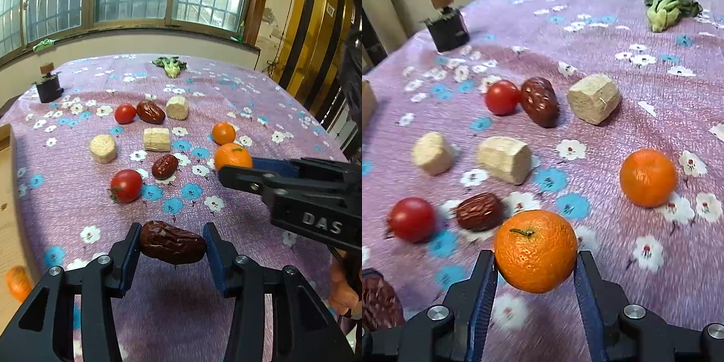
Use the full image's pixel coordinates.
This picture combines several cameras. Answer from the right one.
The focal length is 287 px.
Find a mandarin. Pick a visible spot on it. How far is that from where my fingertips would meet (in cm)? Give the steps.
Where the fingertips would meet: at (535, 264), depth ≈ 12.9 cm
Mandarin: at (535, 249), depth ≈ 10.8 cm
Ahead = object depth - fingertip depth = 10.8 - 12.9 = -2.1 cm
Right of the fingertips ≈ 0.0 cm
Down from the fingertips ≈ -1.2 cm
Straight-line distance = √(ahead² + right² + down²) = √((-2.1)² + 0.0² + (-1.2)²) = 2.4 cm
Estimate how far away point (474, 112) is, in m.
0.265
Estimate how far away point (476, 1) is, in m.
0.560
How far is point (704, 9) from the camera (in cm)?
34.7
